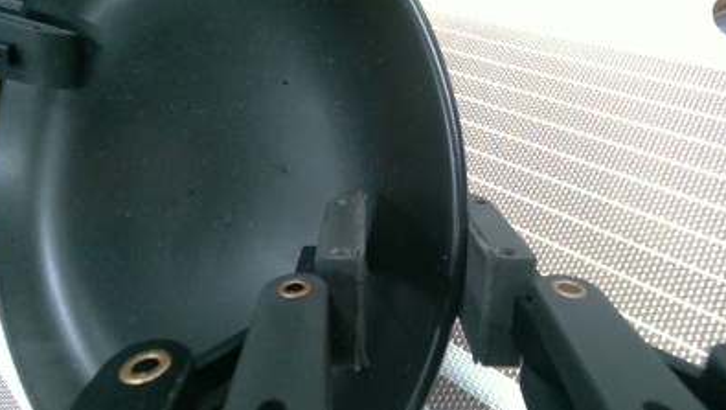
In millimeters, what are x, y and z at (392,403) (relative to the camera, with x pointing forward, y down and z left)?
(89, 44, -7)

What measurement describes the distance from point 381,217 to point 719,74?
163mm

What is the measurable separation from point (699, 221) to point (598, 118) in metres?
0.054

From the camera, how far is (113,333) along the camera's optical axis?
6.69 inches

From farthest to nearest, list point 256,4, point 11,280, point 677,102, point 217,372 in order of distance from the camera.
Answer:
point 11,280 → point 677,102 → point 256,4 → point 217,372

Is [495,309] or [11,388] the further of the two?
[11,388]

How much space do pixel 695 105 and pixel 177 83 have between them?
20.9 centimetres

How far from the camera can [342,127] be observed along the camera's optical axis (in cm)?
11.2

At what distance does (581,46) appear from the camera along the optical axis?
18.4 cm

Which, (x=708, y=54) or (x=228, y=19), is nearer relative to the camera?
(x=228, y=19)

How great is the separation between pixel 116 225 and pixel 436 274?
0.507ft

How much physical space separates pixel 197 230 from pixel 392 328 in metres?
0.103

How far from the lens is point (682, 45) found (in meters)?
0.170

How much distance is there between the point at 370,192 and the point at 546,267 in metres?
0.080

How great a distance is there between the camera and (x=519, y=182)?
6.36 inches

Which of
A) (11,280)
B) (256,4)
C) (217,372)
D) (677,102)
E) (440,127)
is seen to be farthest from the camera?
(11,280)

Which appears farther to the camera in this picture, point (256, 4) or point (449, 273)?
point (256, 4)

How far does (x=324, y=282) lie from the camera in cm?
7.3

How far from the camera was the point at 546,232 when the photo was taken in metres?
0.149

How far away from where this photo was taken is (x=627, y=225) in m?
0.142

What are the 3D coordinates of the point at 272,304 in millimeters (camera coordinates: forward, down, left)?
(66, 16, 15)

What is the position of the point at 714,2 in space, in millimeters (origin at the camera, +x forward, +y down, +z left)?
(176, -92, -159)

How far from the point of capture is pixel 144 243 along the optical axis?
0.172 meters
